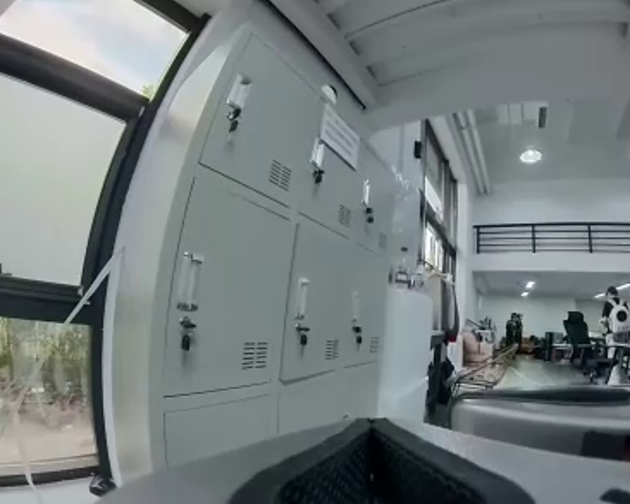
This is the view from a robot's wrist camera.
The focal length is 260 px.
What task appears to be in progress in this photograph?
No specific task is evident, as the camera is simply facing a bank of closed lockers with nothing visibly being handled.
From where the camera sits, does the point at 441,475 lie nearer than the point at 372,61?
yes
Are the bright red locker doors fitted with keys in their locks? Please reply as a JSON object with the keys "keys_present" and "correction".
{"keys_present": true, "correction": "The locker doors are light grey, not bright red."}
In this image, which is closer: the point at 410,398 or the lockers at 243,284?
the lockers at 243,284
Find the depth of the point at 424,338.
roughly 1343 millimeters
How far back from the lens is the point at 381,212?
roughly 1105 millimeters
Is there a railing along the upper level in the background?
Yes, a dark railing runs along the upper level.
